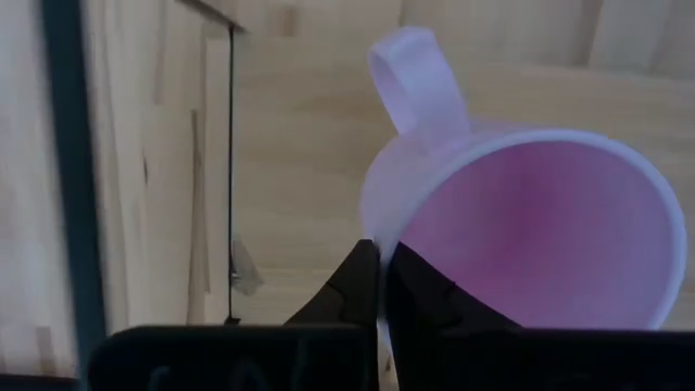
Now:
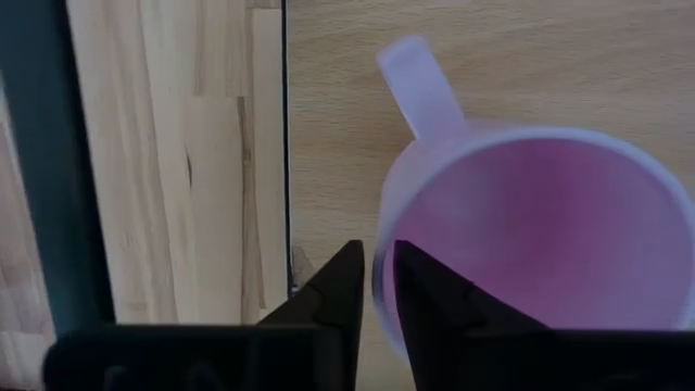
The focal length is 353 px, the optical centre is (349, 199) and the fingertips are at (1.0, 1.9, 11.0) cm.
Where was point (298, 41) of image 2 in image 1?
[244, 74]
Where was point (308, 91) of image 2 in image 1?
[253, 113]
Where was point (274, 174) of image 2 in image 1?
[222, 177]
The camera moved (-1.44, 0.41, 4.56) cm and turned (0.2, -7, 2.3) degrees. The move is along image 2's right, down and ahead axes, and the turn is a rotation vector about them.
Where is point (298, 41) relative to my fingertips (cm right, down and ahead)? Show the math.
In image 1: (244, 74)
Lens distortion: small
Without the rotation = (244, 74) rotated by (-0.2, 7, -2.3) degrees = (285, 82)
Parallax in y = 82 - 41 = 41 px
Pixels from centre = 82 - 199 = -117 px
Depth = (focal length * move down - pixels from centre * move ahead) / parallax = (353 * 0.41 - (-117) * 4.56) / 41 = (144.73 - (-533.52)) / 41 = 678.25 / 41 = 16.5 cm
Right of the camera = (x - centre x) * depth / focal length = (298 - 349) * 16.5 / 353 = -2.4 cm
Down from the camera = (y - centre y) * depth / focal length = (41 - 199) * 16.5 / 353 = -7.4 cm
Offset = (right, down, depth) - fingertips = (-2.4, -7.4, 16.5) - (1.0, 1.9, 11.0) = (-3.4, -9.3, 5.5) cm
Between the fingers? no
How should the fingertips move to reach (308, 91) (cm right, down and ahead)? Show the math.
In image 1: (253, 113)
Lens distortion: small
Without the rotation = (253, 113) rotated by (-0.2, 7, -2.3) degrees = (295, 119)
Parallax in y = 119 - 91 = 28 px
Pixels from centre = 119 - 199 = -80 px
Depth = (focal length * move down - pixels from centre * move ahead) / parallax = (353 * 0.41 - (-80) * 4.56) / 28 = (144.73 - (-364.8)) / 28 = 509.53 / 28 = 18.2 cm
Right of the camera = (x - centre x) * depth / focal length = (308 - 349) * 18.2 / 353 = -2.1 cm
Down from the camera = (y - centre y) * depth / focal length = (91 - 199) * 18.2 / 353 = -5.6 cm
Offset = (right, down, depth) - fingertips = (-2.1, -5.6, 18.2) - (1.0, 1.9, 11.0) = (-3.1, -7.5, 7.2) cm
Between the fingers? no
